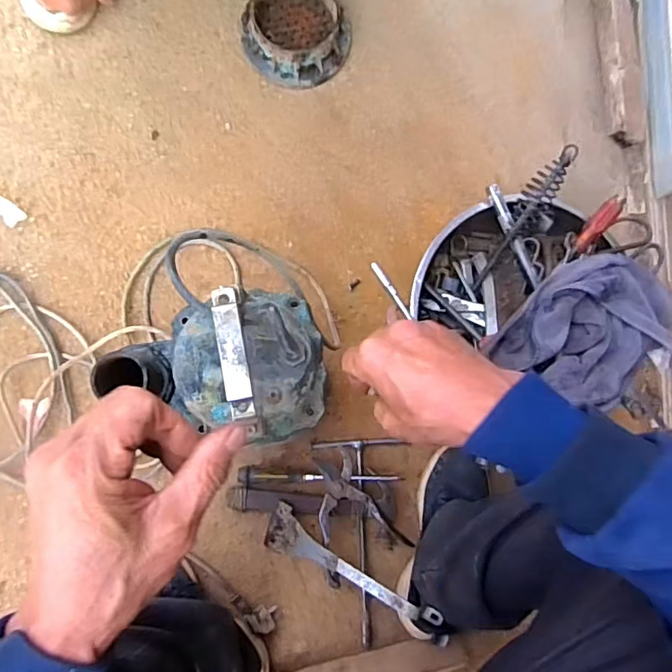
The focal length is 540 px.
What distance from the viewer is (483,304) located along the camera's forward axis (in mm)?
771

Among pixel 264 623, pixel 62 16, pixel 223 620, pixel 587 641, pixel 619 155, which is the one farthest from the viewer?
pixel 619 155

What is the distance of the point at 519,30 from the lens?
0.991 m

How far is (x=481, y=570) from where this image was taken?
2.017ft

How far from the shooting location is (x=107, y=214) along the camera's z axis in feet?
2.950

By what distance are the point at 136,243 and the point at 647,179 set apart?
3.152 ft

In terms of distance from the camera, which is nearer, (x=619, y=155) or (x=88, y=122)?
(x=88, y=122)

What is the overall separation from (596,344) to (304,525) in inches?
19.29

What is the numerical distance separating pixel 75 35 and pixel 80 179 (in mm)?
244

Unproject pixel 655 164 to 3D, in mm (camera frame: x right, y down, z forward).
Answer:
(608, -322, 1091)

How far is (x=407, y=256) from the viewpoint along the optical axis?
921 millimetres

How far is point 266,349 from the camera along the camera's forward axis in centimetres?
47.2

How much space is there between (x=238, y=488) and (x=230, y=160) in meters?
0.533

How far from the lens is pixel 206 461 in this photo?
0.276m

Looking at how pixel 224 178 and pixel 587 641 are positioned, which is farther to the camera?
pixel 224 178

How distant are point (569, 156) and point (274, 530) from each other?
2.122 ft

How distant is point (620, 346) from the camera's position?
0.724 m

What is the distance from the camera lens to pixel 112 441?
0.818 ft

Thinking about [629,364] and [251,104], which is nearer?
[629,364]

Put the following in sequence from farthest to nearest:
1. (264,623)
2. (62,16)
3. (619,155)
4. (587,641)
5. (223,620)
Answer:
(619,155), (62,16), (264,623), (223,620), (587,641)

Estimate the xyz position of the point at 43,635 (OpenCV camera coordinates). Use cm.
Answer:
(-14.2, 14.5, 24.5)

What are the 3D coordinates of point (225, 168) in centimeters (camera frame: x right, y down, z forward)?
(-18.3, -27.3, 91.8)

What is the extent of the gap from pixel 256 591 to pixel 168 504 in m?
0.639
